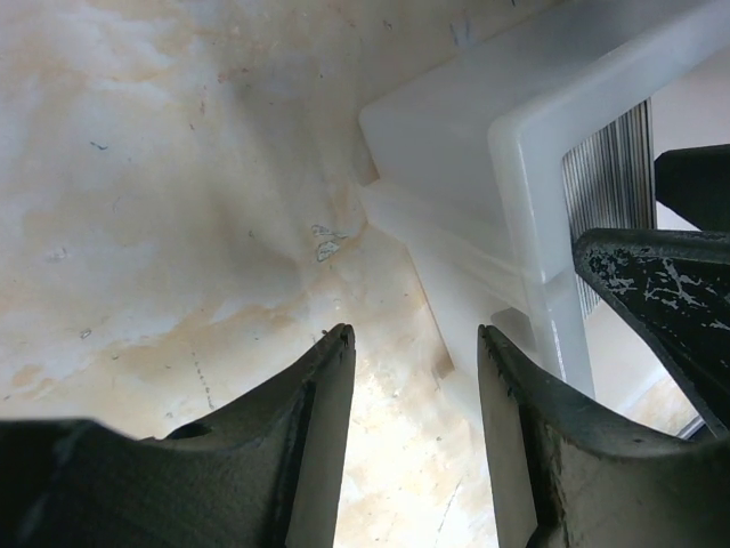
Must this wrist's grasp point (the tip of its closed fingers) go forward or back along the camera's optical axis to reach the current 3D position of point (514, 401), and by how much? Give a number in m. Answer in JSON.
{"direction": "back", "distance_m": 0.059}

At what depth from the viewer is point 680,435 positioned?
363 mm

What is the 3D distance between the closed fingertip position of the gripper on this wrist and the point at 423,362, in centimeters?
5.0

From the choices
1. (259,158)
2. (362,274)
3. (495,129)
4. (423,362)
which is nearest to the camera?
(495,129)

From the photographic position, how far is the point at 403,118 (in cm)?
12.4

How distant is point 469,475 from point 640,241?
6.92 inches

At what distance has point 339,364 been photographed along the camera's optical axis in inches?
4.65

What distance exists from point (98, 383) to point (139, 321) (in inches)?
0.78

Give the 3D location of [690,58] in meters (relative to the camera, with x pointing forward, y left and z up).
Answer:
(0.092, -0.065, 0.043)

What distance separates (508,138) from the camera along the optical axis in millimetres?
80

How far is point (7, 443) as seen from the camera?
0.035 m

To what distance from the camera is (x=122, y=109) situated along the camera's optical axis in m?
0.119

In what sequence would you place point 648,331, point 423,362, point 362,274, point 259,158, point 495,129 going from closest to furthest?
point 495,129 < point 648,331 < point 259,158 < point 362,274 < point 423,362

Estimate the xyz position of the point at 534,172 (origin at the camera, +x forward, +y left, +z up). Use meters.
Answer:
(0.084, -0.030, 0.018)

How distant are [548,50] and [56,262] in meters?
0.138

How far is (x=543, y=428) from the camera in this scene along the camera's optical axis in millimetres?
73

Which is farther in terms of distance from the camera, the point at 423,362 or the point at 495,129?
the point at 423,362

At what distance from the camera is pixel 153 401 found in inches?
5.84

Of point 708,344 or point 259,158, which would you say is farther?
point 259,158

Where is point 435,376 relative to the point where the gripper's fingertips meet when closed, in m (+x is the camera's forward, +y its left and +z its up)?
(0.054, -0.014, -0.023)

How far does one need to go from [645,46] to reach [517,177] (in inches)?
1.40

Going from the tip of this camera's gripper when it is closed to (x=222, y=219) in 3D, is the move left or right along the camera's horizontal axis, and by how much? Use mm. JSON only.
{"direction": "left", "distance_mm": 54}

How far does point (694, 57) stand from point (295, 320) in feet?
0.413

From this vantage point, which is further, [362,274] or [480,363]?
[362,274]

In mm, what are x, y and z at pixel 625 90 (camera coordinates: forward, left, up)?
(87, -48, 34)

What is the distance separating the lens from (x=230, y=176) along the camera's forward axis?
5.32 inches

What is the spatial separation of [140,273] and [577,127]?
0.111 m
